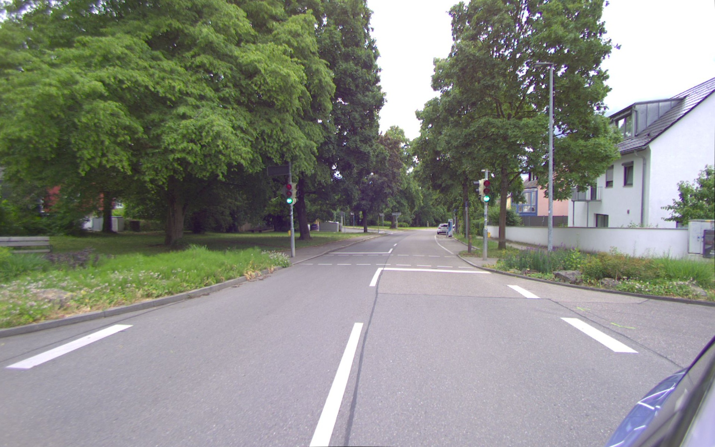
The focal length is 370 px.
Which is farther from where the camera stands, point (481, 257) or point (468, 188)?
point (468, 188)

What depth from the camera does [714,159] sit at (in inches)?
715

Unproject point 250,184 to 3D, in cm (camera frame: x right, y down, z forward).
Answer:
(-514, -168, 1859)

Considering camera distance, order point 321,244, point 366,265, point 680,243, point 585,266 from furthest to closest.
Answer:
1. point 321,244
2. point 680,243
3. point 366,265
4. point 585,266

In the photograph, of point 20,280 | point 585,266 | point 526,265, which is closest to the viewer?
point 20,280

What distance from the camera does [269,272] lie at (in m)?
10.5

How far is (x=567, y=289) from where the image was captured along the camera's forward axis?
7.91 m

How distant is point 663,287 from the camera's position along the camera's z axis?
7371 mm

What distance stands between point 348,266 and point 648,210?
17.4 metres

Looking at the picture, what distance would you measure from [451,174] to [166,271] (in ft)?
93.6

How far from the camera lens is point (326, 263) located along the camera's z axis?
43.1 ft

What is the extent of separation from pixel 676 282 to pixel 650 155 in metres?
15.3

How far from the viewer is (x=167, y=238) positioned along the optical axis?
20.1m

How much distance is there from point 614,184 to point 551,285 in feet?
63.8

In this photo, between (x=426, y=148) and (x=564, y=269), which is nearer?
(x=564, y=269)

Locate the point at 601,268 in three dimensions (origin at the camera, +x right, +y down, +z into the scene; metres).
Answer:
(5.74, 1.09, 8.52)

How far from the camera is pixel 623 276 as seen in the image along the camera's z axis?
8.35 meters

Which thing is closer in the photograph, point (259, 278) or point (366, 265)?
point (259, 278)

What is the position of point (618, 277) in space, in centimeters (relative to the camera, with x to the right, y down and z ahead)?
(593, 125, 824)

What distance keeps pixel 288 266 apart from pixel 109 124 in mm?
6296

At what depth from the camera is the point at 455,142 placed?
16035 mm

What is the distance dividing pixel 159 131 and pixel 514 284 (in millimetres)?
10379

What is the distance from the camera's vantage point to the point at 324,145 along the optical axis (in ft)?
63.8
